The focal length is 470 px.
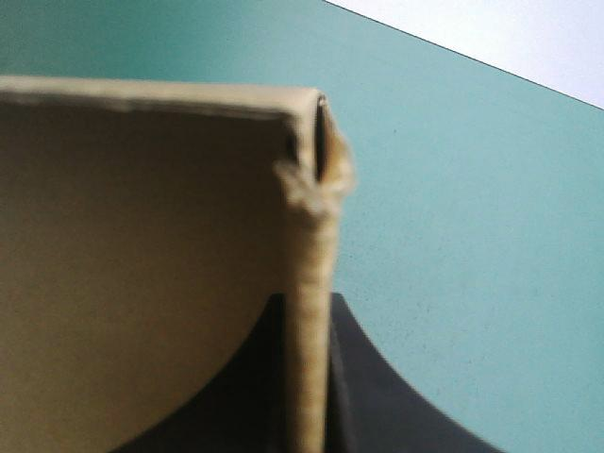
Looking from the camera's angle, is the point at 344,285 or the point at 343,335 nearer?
the point at 343,335

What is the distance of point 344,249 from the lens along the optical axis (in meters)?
0.461

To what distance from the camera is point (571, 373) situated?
0.462m

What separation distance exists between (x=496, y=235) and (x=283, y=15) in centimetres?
34.2

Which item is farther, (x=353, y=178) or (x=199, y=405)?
(x=353, y=178)

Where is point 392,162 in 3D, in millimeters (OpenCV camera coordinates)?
(99, -45, 506)

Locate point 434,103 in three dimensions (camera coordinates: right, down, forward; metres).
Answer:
(0.155, -0.117, 0.542)

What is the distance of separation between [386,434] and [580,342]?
50.4 cm

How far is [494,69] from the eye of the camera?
57.6 centimetres

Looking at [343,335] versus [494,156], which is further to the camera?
[494,156]

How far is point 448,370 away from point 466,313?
58 mm

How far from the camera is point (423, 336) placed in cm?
44.7

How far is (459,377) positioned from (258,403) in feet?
1.380

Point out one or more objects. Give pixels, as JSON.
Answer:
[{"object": "brown board", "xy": [142, 264]}, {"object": "cover", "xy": [142, 236]}]

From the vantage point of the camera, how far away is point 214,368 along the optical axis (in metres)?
0.154

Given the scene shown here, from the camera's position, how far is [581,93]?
0.589 m

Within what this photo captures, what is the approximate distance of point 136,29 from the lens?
49.8 cm

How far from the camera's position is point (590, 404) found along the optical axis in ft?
1.490
